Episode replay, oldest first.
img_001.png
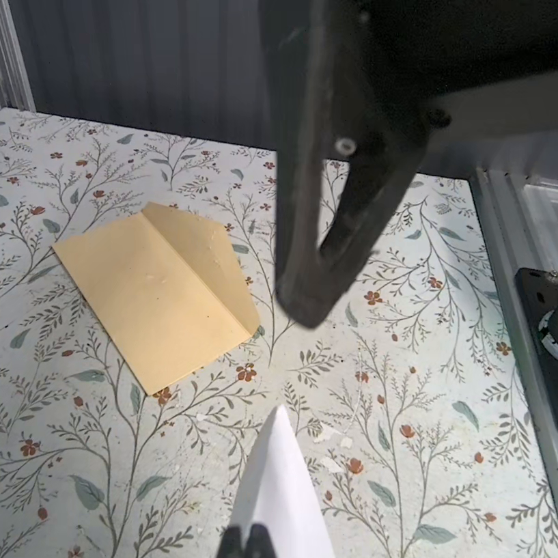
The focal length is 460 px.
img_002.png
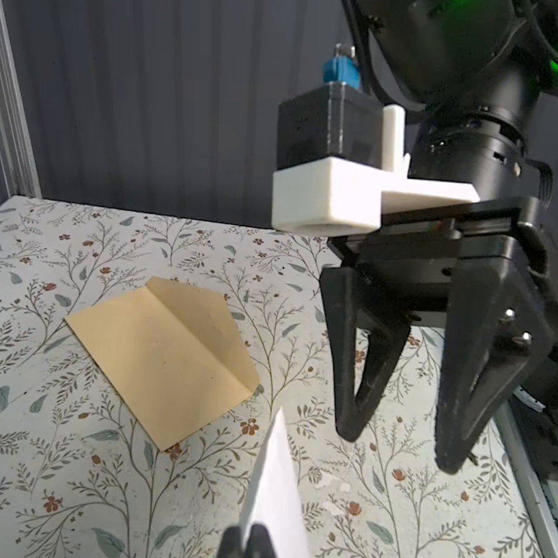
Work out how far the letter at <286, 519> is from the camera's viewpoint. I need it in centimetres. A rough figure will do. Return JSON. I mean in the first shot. {"result_cm": 11}
